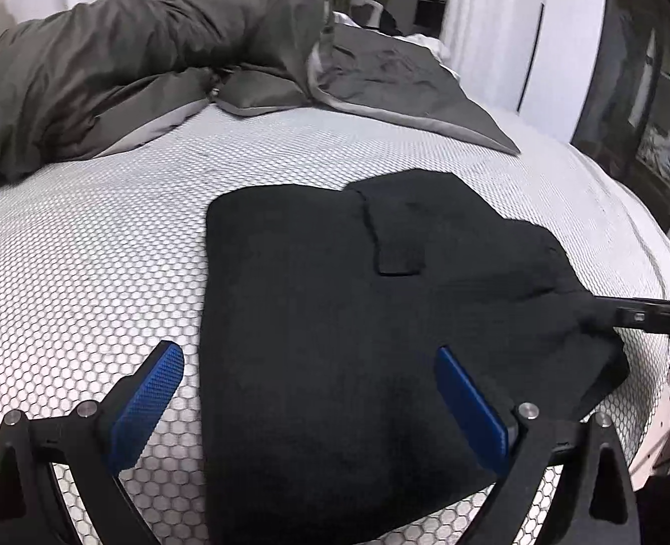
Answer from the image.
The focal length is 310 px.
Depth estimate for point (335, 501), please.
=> about 11.2 cm
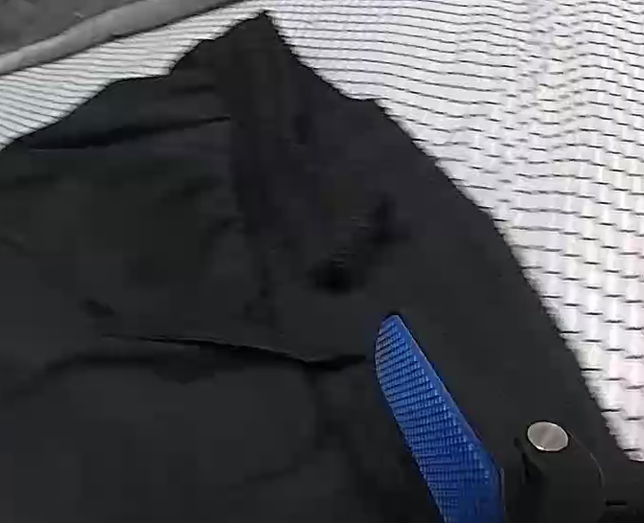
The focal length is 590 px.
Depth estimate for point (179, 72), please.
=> about 36.8 cm
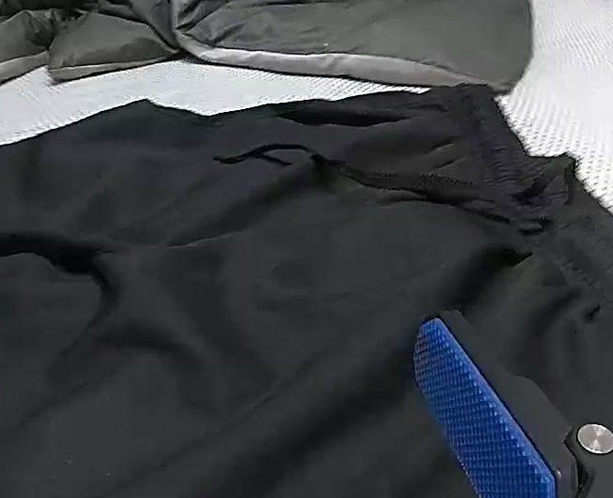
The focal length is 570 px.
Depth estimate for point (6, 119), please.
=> about 60.9 cm
